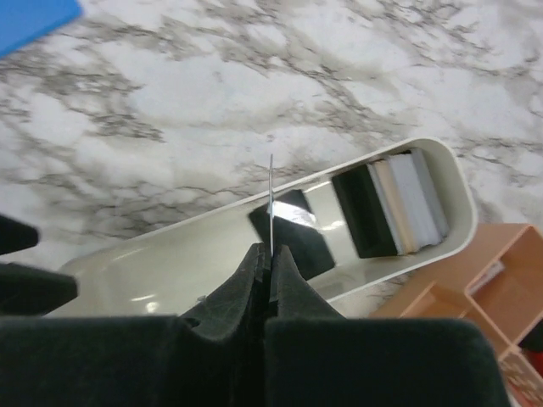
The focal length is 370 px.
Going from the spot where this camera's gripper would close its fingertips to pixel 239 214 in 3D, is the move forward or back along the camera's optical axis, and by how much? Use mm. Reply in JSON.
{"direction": "forward", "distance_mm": 212}

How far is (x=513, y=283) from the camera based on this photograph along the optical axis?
0.331 meters

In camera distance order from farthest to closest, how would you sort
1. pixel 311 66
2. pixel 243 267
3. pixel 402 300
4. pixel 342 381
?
1. pixel 311 66
2. pixel 402 300
3. pixel 243 267
4. pixel 342 381

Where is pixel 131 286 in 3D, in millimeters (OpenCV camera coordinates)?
(-132, 78, 351)

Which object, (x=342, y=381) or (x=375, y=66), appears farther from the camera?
(x=375, y=66)

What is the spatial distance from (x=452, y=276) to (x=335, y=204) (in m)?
0.125

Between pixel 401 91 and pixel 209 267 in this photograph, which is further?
pixel 401 91

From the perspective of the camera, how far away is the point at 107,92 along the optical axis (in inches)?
13.99

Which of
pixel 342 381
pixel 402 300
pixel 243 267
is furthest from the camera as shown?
pixel 402 300

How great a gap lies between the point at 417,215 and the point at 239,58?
0.228 meters

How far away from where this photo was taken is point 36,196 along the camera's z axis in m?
0.347

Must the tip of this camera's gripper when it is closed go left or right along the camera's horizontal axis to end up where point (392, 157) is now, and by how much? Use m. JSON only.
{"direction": "right", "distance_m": 0.107}

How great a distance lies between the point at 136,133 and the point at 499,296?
1.231ft

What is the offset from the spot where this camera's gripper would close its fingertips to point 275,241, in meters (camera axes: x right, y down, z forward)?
(0.003, 0.017, 0.211)

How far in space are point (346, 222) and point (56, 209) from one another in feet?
0.904

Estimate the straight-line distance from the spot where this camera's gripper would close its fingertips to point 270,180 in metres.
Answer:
0.218

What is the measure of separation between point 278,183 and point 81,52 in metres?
0.225

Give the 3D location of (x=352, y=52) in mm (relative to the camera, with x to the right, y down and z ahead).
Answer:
(84, -156, 378)

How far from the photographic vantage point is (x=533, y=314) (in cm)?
29.4

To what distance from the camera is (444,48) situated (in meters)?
0.387

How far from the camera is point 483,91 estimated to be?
0.389m

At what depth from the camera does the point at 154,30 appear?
36.1cm

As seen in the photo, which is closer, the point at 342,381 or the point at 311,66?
the point at 342,381

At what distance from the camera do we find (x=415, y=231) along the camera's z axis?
0.321 m

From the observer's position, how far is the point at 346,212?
362 mm

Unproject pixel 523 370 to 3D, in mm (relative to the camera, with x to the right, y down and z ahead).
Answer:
(214, 142, 300)

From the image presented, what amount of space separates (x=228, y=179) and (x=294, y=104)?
0.329 ft
